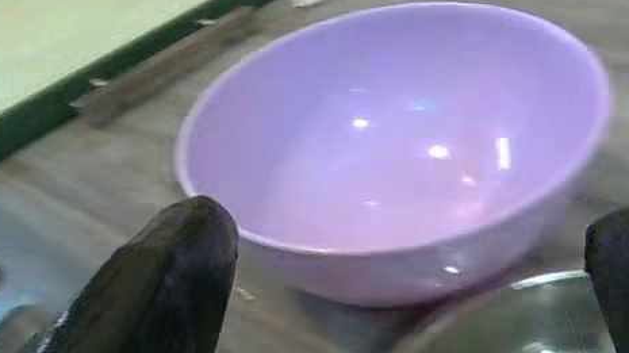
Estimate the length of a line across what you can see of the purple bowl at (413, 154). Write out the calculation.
Actual size ≈ 12.9 cm
Endpoints: (175, 154), (594, 154)
Size in pixels = 594 − 175 = 419 px
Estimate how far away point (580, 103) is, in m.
0.17
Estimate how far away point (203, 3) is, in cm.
40.4
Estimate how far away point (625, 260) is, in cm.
8.5
